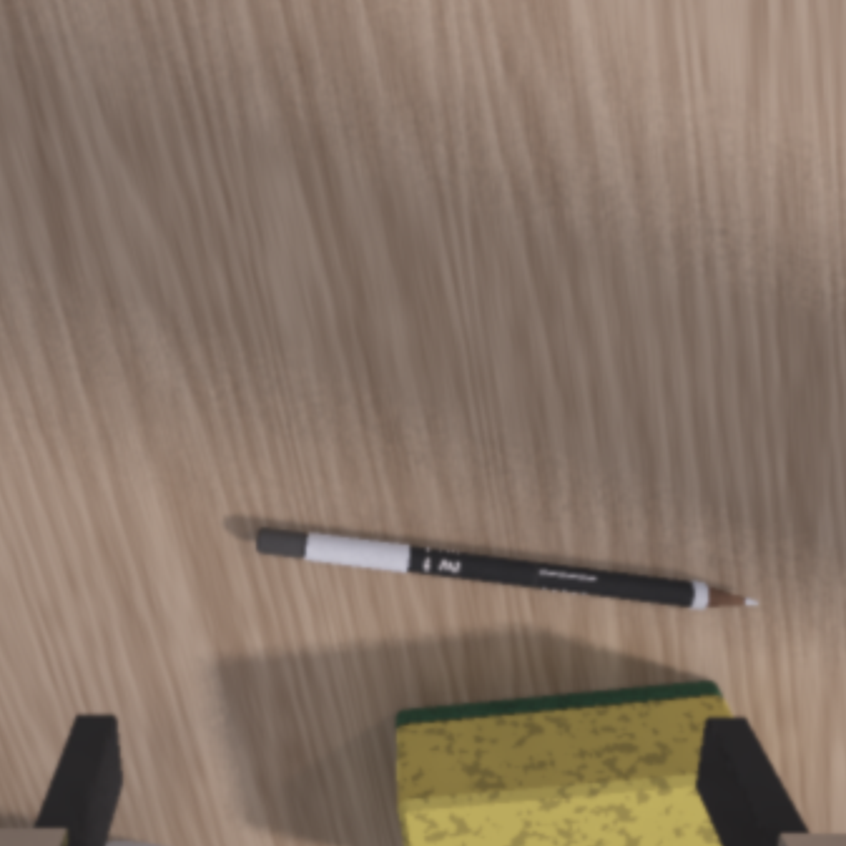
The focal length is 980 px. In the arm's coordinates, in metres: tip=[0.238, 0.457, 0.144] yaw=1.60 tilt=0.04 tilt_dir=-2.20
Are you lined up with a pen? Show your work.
Pen: pixel (493, 568)
Spot straight below the gripper: (396, 471)
Gap right in the picture: about 0.027 m
Gap up in the picture: about -0.026 m
Picture right, in the arm's axes = (cos(yaw), sin(yaw)) = (cos(1.60), sin(1.60)) = (-0.029, 1.000)
Picture up, in the arm's axes = (-sin(yaw), cos(yaw)) = (-1.000, -0.029)
Move = gap right * picture right + gap up * picture up = 0.027 * (-0.029, 1.000) + (-0.026) * (-1.000, -0.029) = (0.025, 0.028) m
Goal = tip + move = (0.238, 0.457) + (0.025, 0.028) = (0.263, 0.485) m
Distance to move = sqrt(0.025^2 + 0.028^2) = 0.038 m
Lined up (within 0.02 m)? 0.038 >= 0.02, so no
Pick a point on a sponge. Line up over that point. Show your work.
Sponge: pixel (566, 824)
Spot straight below the gripper: (396, 471)
Gap right in the picture: about 0.045 m
Gap up in the picture: about -0.082 m
Picture right, in the arm's axes = (cos(yaw), sin(yaw)) = (cos(1.60), sin(1.60)) = (-0.029, 1.000)
Picture up, in the arm's axes = (-sin(yaw), cos(yaw)) = (-1.000, -0.029)
Move = gap right * picture right + gap up * picture up = 0.045 * (-0.029, 1.000) + (-0.082) * (-1.000, -0.029) = (0.081, 0.047) m
Goal = tip + move = (0.238, 0.457) + (0.081, 0.047) = (0.319, 0.504) m
Distance to move = sqrt(0.081^2 + 0.047^2) = 0.094 m
Lined up already (within 0.02 m)? 0.094 >= 0.02, so no
